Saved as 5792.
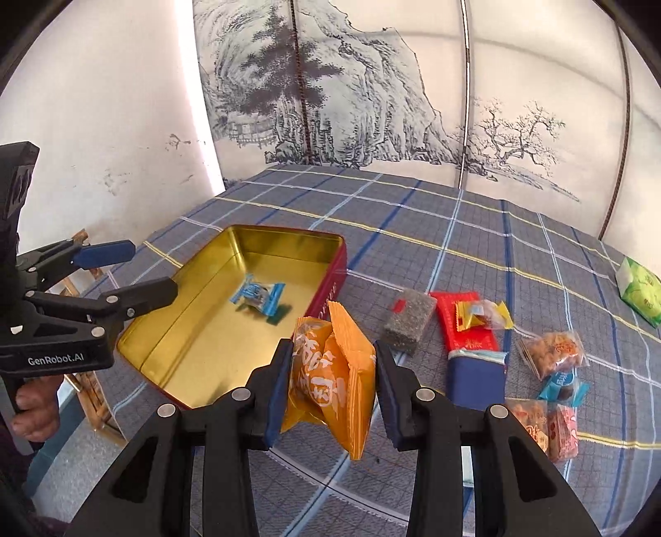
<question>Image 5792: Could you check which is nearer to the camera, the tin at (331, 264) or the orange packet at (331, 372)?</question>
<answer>the orange packet</answer>
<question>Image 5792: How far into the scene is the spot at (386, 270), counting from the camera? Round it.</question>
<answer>approx. 32 cm</answer>
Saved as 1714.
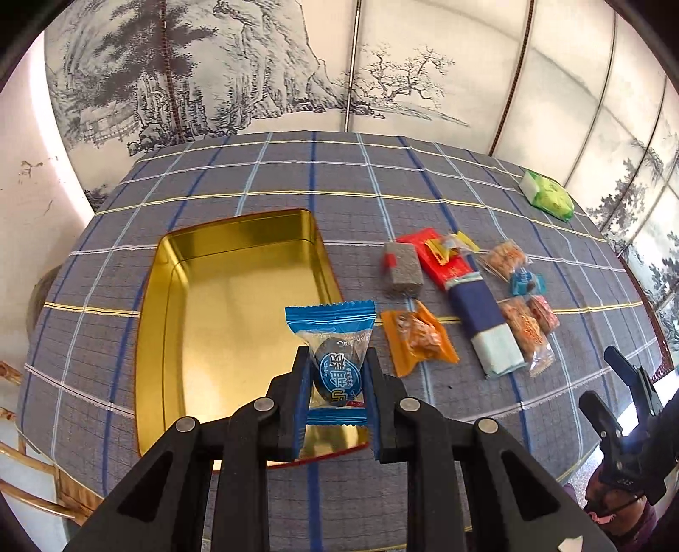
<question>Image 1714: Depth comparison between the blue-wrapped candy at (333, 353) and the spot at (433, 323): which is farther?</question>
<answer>the spot at (433, 323)</answer>
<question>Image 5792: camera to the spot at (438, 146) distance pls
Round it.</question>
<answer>approx. 60 cm</answer>
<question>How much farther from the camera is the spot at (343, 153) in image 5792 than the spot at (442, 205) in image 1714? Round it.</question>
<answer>36 cm</answer>
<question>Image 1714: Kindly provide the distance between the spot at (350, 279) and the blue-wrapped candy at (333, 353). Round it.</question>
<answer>approx. 18 cm</answer>
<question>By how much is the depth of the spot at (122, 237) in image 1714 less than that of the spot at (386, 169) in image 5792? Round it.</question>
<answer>41 cm</answer>
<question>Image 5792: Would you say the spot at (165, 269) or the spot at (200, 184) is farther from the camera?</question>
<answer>the spot at (200, 184)</answer>
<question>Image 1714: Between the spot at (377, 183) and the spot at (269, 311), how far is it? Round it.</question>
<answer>approx. 29 cm</answer>
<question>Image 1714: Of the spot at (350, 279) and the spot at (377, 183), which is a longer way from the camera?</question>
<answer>the spot at (377, 183)</answer>
